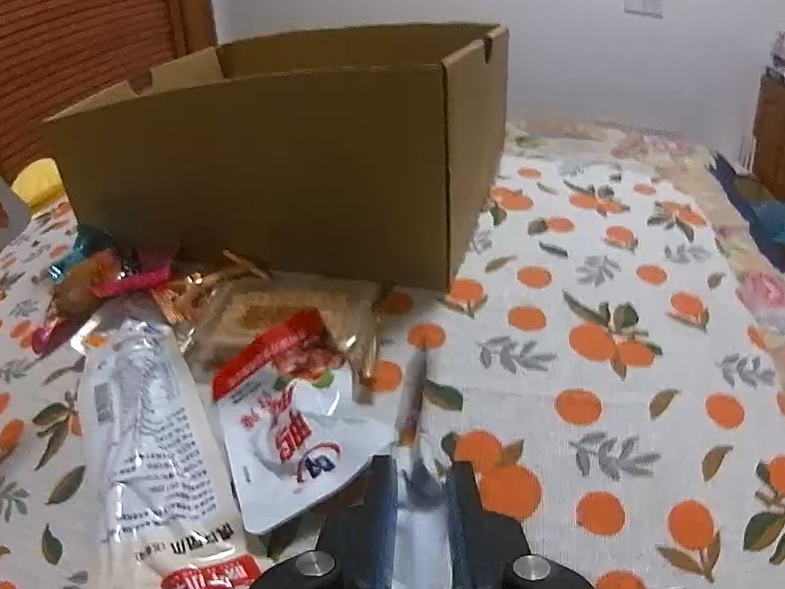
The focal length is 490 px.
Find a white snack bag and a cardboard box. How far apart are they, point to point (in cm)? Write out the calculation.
White snack bag: at (297, 440), depth: about 17.5 cm
Cardboard box: at (336, 151), depth: about 21.9 cm
Difference across the image: about 12.9 cm
Depth difference = 21.9 - 17.5 = 4.4 cm
Distance = sqrt(difference across the image^2 + depth difference^2) = sqrt(12.9^2 + 4.4^2) = 13.6 cm
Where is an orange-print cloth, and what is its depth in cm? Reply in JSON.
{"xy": [630, 382], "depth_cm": 20.7}
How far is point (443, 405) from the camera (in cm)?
20.4
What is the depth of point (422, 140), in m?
0.205
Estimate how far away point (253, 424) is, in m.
0.190
